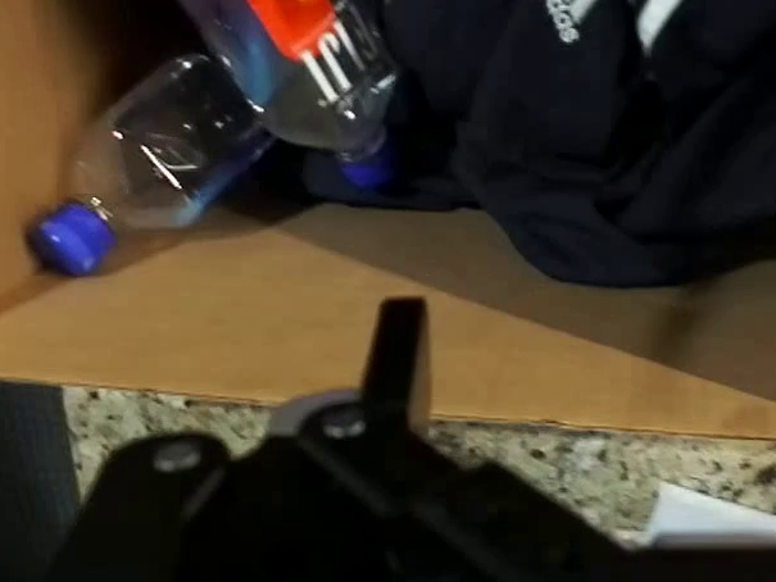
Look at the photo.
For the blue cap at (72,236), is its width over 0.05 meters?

No.

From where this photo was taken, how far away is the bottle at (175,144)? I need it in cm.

45 centimeters.

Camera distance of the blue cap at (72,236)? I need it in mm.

423 millimeters.

